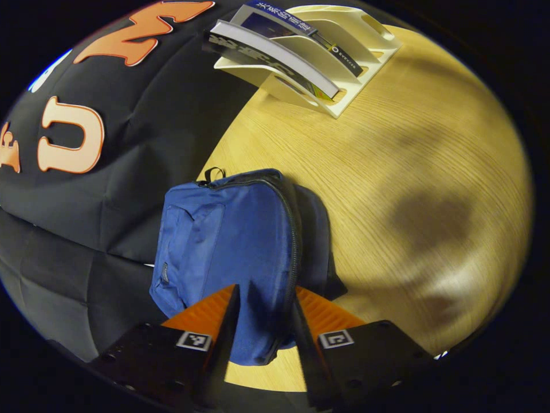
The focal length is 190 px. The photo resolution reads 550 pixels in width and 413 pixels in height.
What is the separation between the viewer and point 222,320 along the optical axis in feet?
0.283

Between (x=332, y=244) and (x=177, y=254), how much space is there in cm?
27.8

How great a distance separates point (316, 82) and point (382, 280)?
0.331 metres

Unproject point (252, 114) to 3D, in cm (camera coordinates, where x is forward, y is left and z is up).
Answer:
(47.8, 5.9, 31.1)

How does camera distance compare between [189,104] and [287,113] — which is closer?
[287,113]

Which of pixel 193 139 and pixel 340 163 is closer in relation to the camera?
pixel 340 163

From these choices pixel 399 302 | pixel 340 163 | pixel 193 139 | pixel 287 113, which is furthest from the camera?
pixel 193 139

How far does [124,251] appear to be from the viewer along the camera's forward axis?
0.596 m

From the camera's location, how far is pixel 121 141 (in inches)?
15.33

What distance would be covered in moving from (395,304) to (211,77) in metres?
0.704

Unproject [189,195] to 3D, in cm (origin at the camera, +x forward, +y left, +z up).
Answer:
(32.8, 16.6, 2.5)

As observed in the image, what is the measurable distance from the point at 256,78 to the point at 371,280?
1.275 feet

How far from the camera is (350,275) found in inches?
7.71

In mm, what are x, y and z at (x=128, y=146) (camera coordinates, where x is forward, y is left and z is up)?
(417, 464, 228)

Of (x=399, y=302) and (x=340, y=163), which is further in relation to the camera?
(x=340, y=163)

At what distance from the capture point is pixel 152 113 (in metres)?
0.389

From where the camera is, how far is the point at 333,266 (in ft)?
0.704

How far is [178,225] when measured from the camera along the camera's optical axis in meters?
0.335

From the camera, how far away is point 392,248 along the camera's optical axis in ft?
0.558

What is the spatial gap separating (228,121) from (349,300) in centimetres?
66.1

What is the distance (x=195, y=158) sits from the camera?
2.023ft

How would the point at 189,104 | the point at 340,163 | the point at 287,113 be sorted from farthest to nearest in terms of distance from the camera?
the point at 189,104
the point at 287,113
the point at 340,163

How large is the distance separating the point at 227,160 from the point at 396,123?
451 millimetres
